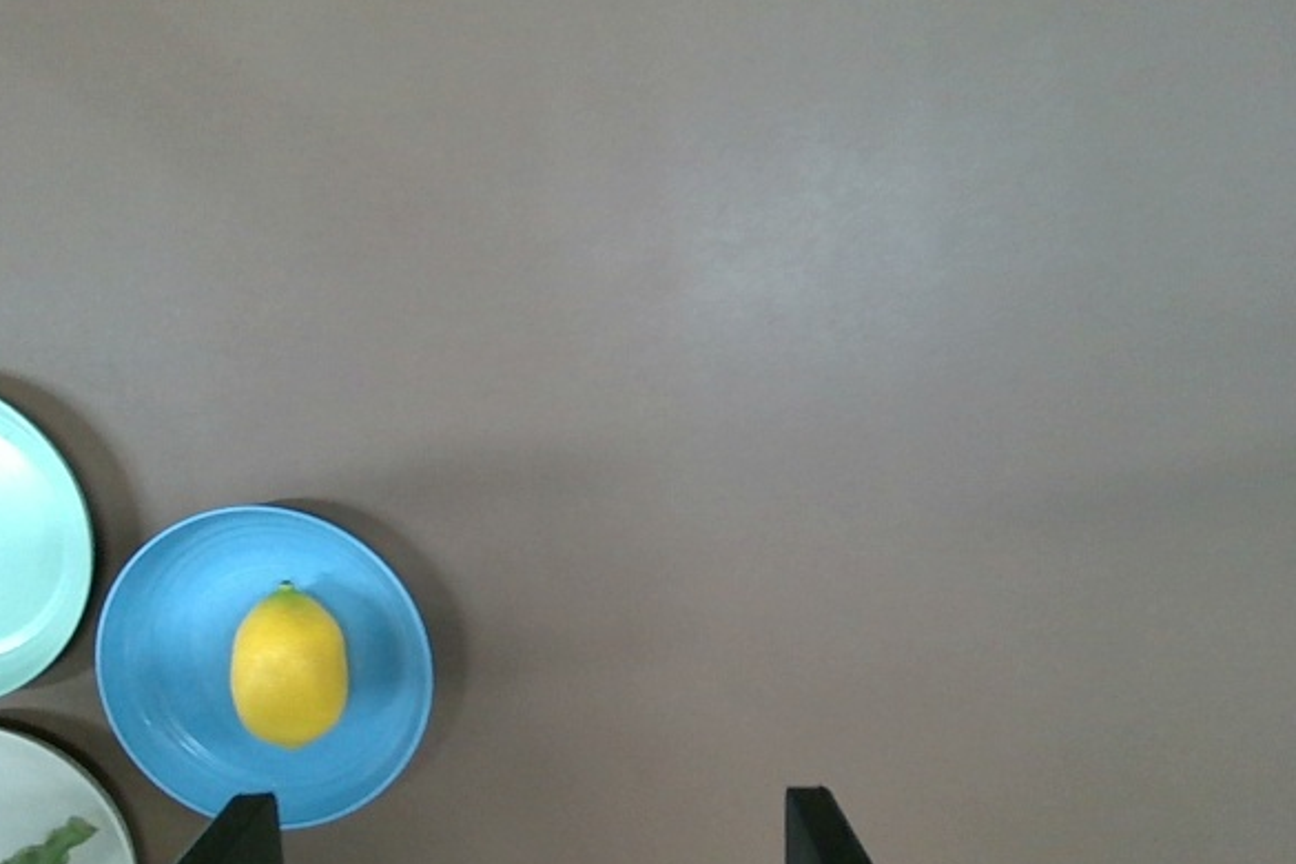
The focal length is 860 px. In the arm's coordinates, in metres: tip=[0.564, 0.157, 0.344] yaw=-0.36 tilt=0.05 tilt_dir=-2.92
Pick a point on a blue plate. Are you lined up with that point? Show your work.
Blue plate: at (156, 663)
Going straight down, the gripper lands at: (593, 507)
Error right in the image: about -0.258 m
Error up in the image: about -0.090 m
Image right, in the arm's axes = (cos(yaw), sin(yaw)) = (cos(-0.36), sin(-0.36)) = (0.936, -0.352)
Image up, in the arm's axes = (-sin(yaw), cos(yaw)) = (0.352, 0.936)
Move = error right * image right + error up * image up = -0.258 * (0.936, -0.352) + (-0.090) * (0.352, 0.936) = (-0.273, 0.007) m
Goal = tip + move = (0.564, 0.157) + (-0.273, 0.007) = (0.291, 0.164) m
Length of the move = sqrt((-0.273)^2 + 0.007^2) = 0.273 m
Lined up (within 0.02 m)? 0.273 >= 0.02, so no
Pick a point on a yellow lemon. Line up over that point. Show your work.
Yellow lemon: at (291, 667)
Going straight down, the gripper lands at: (593, 507)
Error right in the image: about -0.158 m
Error up in the image: about -0.076 m
Image right, in the arm's axes = (cos(yaw), sin(yaw)) = (cos(-0.36), sin(-0.36)) = (0.936, -0.352)
Image up, in the arm's axes = (-sin(yaw), cos(yaw)) = (0.352, 0.936)
Move = error right * image right + error up * image up = -0.158 * (0.936, -0.352) + (-0.076) * (0.352, 0.936) = (-0.175, -0.016) m
Goal = tip + move = (0.564, 0.157) + (-0.175, -0.016) = (0.389, 0.141) m
Length of the move = sqrt((-0.175)^2 + (-0.016)^2) = 0.176 m
Lined up before moving (within 0.02 m)? 0.176 >= 0.02, so no
